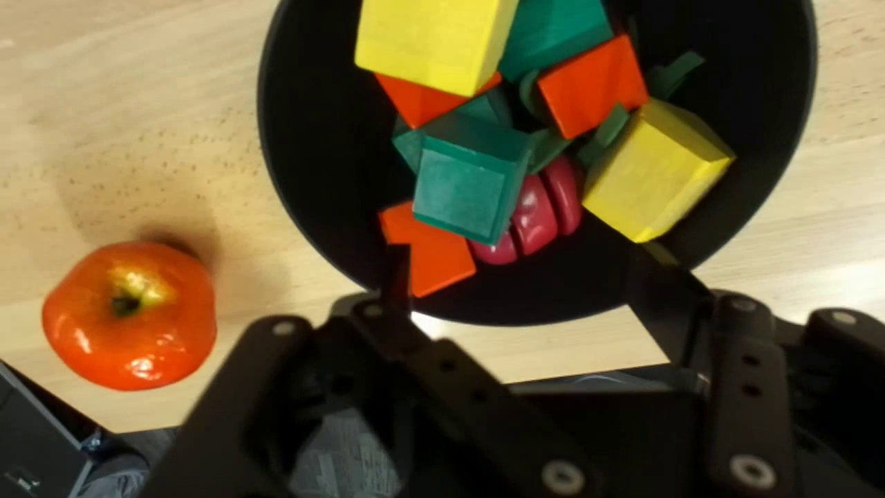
The real width of the yellow block at [653, 176] is roughly 48 millimetres.
Of the green block at [460, 190] and the orange-red block at [442, 263], the one sitting further away is the orange-red block.
The estimated distance from the yellow block at [653, 176] to the green block at [460, 190] is 65 millimetres.
Looking through the camera, the yellow block at [653, 176] is about 170 millimetres away.
